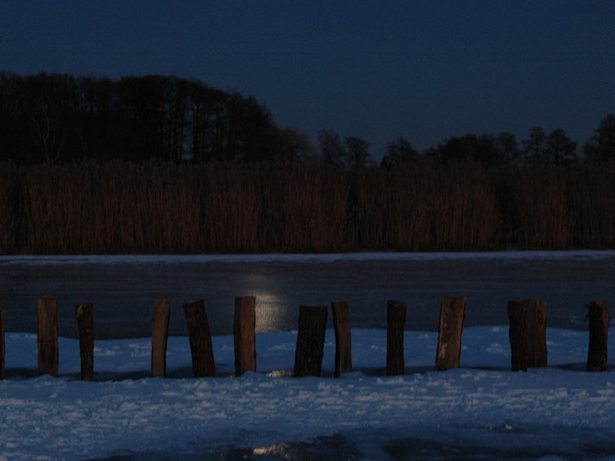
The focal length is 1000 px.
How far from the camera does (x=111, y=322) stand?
911 centimetres

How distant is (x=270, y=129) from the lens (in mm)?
45206

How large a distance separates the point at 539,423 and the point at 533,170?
1591 cm

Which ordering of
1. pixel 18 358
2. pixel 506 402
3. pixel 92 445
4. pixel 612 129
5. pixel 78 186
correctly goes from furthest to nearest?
pixel 612 129 → pixel 78 186 → pixel 18 358 → pixel 506 402 → pixel 92 445

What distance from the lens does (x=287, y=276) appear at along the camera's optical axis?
13743 millimetres

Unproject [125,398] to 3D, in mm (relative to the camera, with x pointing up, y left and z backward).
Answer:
(-972, 1056, -5726)

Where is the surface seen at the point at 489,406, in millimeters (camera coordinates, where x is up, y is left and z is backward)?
(-970, -999, -5552)

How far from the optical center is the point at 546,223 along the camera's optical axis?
65.2 ft

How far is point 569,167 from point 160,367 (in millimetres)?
15874

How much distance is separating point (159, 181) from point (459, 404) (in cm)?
1427

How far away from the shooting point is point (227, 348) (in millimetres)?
7651

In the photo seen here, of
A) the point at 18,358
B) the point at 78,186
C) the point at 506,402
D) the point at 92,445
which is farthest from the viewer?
the point at 78,186

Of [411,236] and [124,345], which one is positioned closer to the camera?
[124,345]

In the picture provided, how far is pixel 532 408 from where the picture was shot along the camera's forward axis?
5.52 m

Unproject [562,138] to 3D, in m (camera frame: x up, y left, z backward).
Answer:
(4.14, -11.52, -45.90)

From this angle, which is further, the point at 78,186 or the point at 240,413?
the point at 78,186

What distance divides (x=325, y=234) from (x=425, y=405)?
13.7 metres

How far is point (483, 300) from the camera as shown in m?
10.8

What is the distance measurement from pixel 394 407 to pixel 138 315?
4.58 metres

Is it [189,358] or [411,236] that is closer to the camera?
[189,358]

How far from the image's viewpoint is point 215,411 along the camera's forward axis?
540 centimetres

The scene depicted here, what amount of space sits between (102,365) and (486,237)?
1358 centimetres

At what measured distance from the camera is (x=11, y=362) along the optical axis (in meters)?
7.07
